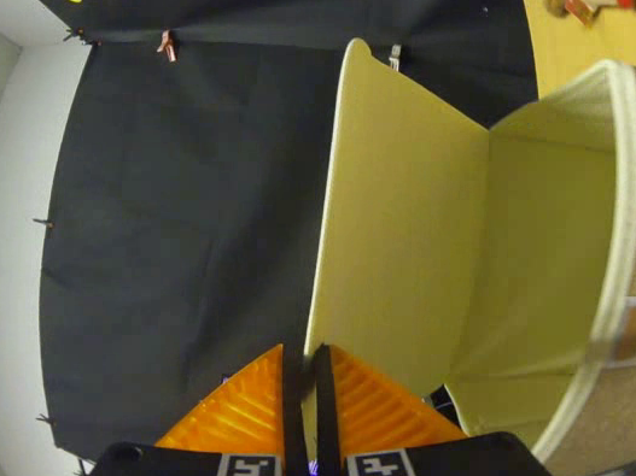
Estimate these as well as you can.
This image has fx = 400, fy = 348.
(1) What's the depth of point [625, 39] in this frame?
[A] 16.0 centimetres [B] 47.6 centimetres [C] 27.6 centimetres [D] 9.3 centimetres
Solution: C
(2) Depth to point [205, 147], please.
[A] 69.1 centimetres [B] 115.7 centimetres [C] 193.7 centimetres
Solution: B
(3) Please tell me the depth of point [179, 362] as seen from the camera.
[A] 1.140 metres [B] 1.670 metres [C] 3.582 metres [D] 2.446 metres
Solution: A
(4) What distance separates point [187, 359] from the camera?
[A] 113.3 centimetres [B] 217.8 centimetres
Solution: A
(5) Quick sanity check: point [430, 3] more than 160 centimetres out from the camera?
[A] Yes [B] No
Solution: B
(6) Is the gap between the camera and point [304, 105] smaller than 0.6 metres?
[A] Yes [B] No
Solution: B
